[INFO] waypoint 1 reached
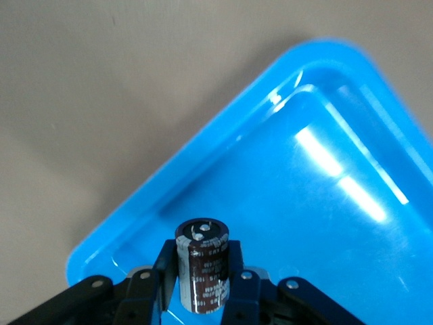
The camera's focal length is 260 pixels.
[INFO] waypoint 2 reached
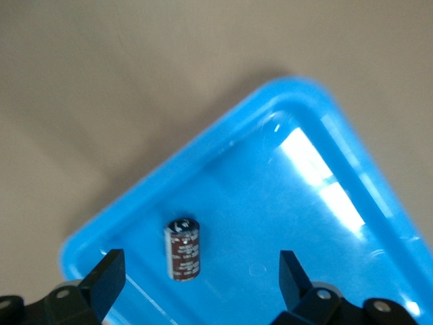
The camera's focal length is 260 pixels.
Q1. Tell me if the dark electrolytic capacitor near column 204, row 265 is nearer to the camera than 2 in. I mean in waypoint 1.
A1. no

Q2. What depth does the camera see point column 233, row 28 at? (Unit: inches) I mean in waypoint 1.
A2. 6.8 in

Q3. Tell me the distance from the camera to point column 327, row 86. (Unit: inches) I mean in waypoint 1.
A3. 6.5 in

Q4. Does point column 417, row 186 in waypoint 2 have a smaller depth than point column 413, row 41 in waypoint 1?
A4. no

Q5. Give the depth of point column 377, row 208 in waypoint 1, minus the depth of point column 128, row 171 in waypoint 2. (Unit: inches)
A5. -1.3 in

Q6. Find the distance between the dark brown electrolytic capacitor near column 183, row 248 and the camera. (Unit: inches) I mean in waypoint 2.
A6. 8.4 in

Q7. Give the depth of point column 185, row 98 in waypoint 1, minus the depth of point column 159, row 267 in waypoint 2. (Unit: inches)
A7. -2.5 in

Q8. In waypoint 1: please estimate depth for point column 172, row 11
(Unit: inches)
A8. 6.8 in

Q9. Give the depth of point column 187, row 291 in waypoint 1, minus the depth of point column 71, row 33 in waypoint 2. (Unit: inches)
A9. -2.2 in

